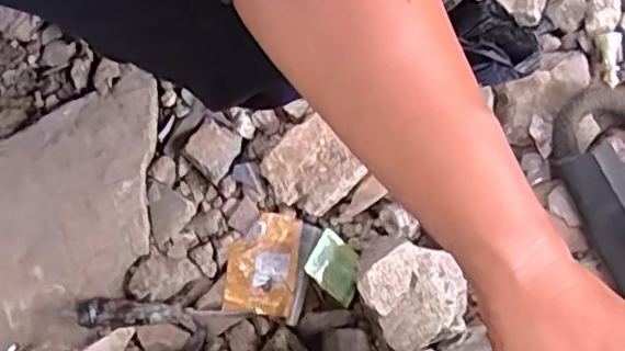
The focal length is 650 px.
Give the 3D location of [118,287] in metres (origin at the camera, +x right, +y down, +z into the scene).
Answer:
(-0.198, 0.115, 0.664)

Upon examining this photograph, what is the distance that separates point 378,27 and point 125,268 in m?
0.47

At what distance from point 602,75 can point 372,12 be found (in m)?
0.50

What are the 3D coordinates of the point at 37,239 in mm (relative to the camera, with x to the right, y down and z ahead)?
(-273, 64, 647)

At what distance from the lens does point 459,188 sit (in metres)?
0.27

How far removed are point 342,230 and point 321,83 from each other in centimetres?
40.7

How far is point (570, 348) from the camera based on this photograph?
0.817 ft

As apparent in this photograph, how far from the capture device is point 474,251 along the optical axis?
270 mm

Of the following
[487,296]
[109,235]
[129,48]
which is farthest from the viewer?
[109,235]

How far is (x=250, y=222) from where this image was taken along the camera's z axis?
67.8cm

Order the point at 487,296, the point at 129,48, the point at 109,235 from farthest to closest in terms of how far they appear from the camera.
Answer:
the point at 109,235, the point at 129,48, the point at 487,296

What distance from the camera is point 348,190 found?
676mm

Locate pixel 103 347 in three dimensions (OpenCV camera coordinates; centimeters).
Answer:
(-21.0, 17.3, 65.5)

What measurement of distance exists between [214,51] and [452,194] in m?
0.19

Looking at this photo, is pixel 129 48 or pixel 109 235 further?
pixel 109 235

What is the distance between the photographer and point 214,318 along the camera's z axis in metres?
0.66

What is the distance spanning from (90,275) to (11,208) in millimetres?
103

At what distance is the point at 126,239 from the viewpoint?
65.1 centimetres

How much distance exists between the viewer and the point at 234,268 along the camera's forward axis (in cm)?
67.3

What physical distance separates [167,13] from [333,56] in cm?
15.9

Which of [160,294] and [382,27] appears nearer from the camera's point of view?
[382,27]

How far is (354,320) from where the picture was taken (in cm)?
66.7

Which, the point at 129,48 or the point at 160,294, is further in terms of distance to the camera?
the point at 160,294
